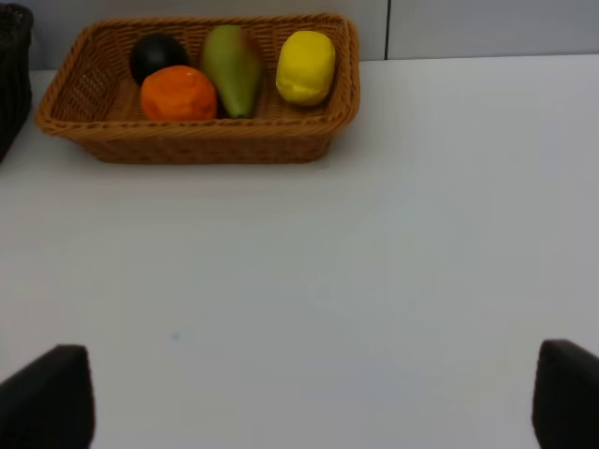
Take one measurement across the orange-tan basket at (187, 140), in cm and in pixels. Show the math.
True size: about 29.4 cm
Opposite edges: (44, 95), (360, 87)
Size in the image = sqrt((360 - 44)^2 + (95 - 87)^2) = 316 px
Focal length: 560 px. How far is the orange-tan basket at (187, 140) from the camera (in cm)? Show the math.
Distance from the camera = focal length * true size / size in the image = 560 * 29.4 / 316 = 52.1 cm
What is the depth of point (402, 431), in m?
0.374
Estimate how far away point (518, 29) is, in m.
0.629
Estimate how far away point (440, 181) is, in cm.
52.8
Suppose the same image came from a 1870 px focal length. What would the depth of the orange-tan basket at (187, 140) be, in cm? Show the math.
Distance from the camera = focal length * true size / size in the image = 1870 * 29.4 / 316 = 174.0 cm
